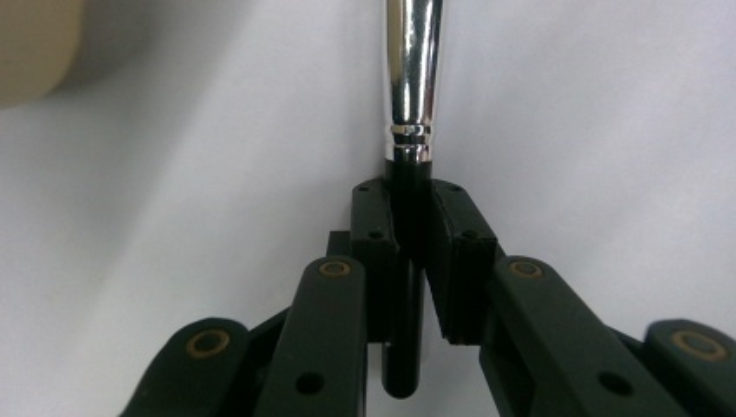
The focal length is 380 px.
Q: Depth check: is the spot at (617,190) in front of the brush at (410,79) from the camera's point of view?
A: nope
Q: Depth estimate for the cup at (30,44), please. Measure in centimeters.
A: 7 centimeters
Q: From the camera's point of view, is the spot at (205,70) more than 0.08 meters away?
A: yep
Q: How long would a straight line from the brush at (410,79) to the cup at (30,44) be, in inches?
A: 3 inches
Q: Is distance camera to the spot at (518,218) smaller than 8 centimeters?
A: nope
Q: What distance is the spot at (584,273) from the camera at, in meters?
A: 0.12 meters
